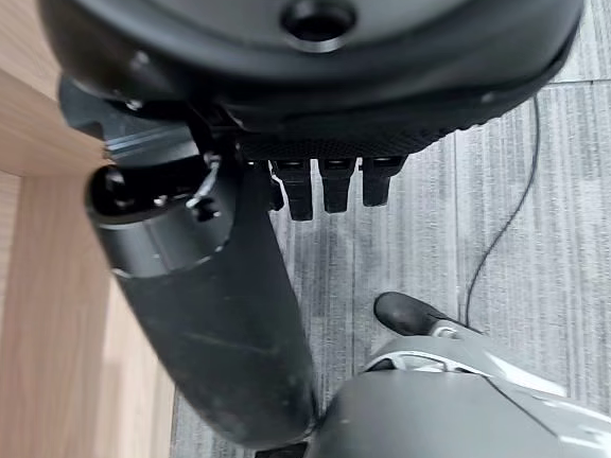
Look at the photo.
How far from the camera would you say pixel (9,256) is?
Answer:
Around 42.7 cm
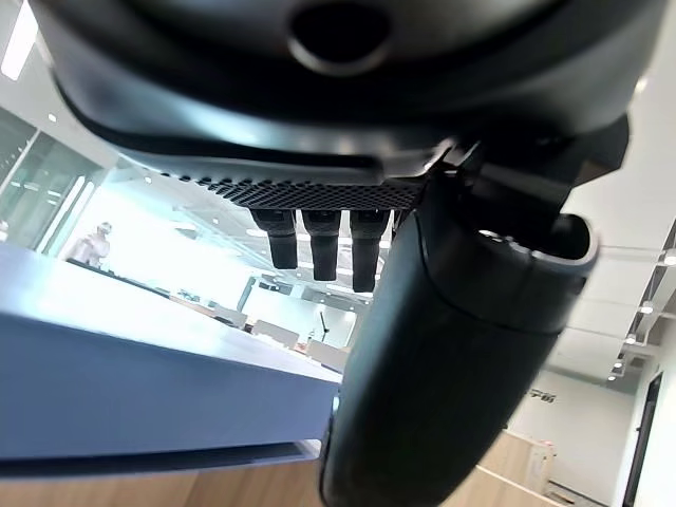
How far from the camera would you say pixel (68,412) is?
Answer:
Around 9.6 cm
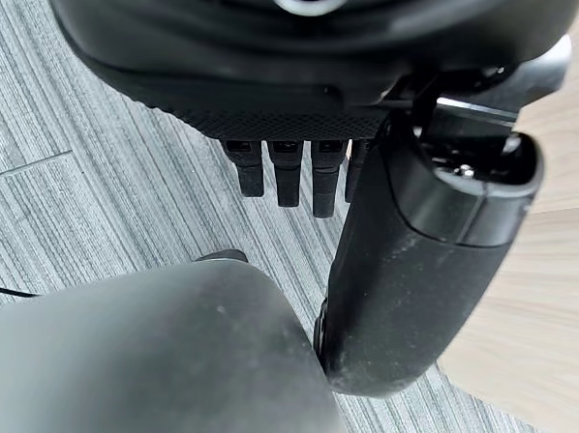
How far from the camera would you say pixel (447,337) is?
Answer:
Around 6.6 cm
